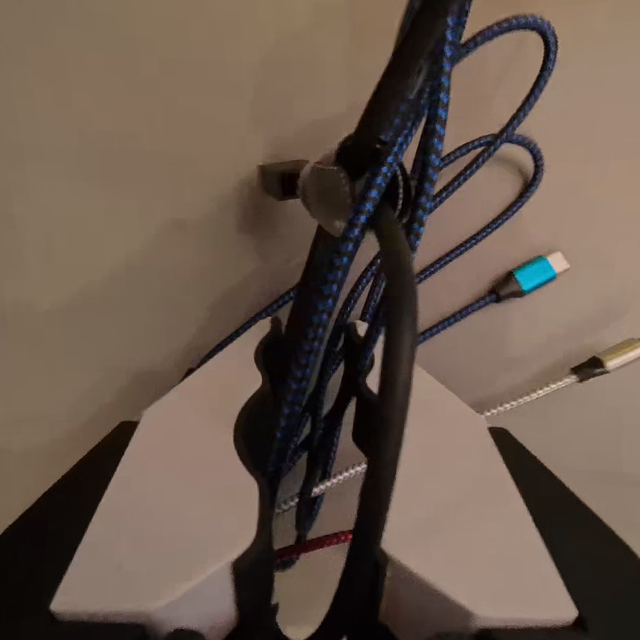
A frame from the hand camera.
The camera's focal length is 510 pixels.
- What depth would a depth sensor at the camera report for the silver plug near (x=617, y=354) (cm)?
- about 17.1 cm
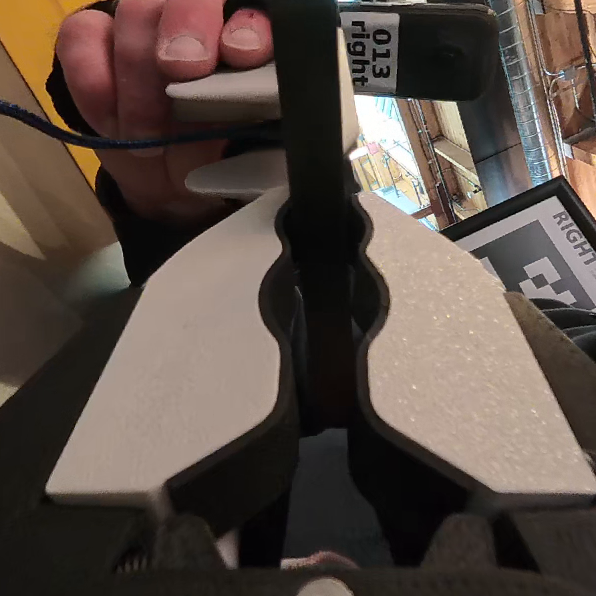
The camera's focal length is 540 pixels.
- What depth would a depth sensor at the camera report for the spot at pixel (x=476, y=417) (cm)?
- about 7.2 cm
